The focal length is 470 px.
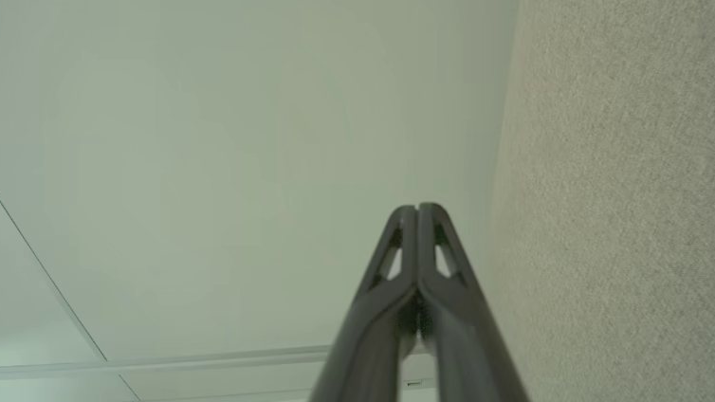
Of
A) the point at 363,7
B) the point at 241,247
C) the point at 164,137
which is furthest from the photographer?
the point at 241,247

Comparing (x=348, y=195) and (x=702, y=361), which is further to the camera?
(x=348, y=195)

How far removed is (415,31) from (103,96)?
54.2 cm

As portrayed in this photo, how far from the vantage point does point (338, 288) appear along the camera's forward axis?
44.71 inches

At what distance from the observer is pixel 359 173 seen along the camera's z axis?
0.932m

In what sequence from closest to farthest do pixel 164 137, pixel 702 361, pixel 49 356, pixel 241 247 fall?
pixel 702 361, pixel 164 137, pixel 241 247, pixel 49 356

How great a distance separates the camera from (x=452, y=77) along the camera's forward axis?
803 millimetres

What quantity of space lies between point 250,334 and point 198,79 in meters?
0.676

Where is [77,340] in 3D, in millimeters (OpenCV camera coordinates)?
(-669, 337, 1196)

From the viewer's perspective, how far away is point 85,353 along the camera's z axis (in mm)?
1224

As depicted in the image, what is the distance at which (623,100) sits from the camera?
222 millimetres

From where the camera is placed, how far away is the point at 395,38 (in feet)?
2.504

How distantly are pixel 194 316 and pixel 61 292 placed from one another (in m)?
0.293

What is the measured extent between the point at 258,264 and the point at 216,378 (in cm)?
37.2

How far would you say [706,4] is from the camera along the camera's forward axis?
160 millimetres

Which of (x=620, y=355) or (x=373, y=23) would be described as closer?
(x=620, y=355)

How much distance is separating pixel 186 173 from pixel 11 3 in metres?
0.376

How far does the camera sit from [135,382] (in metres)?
1.243

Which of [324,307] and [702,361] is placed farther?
[324,307]

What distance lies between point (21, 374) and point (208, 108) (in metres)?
0.920

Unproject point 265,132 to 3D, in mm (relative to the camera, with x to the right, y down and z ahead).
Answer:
(-165, -124, 875)

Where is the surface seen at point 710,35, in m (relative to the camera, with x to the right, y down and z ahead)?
(0.133, -0.062, 0.160)

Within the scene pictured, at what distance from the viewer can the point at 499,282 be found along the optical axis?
50.6cm
